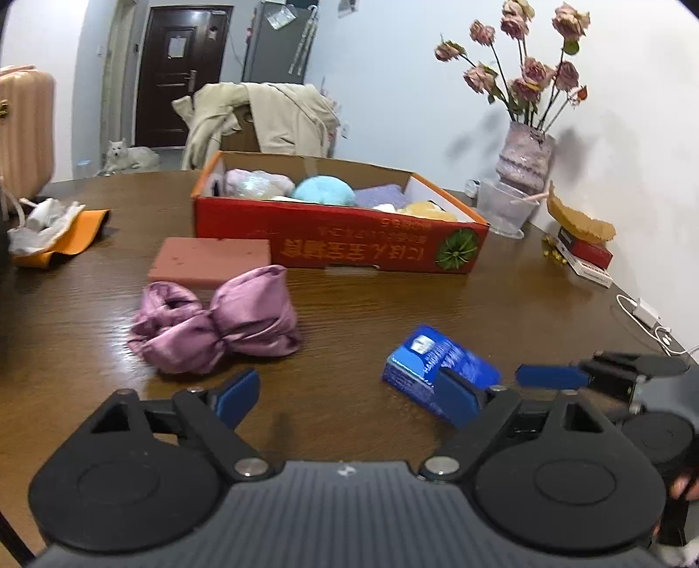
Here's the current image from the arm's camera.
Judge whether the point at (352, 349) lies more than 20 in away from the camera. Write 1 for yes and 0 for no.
0

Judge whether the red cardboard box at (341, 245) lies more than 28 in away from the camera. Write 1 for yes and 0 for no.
0

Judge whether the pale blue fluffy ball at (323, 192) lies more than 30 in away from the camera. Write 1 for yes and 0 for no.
0

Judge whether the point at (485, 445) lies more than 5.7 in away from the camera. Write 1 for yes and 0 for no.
0

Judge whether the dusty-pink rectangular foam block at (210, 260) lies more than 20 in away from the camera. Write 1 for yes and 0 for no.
0

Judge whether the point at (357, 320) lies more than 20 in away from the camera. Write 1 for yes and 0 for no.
0

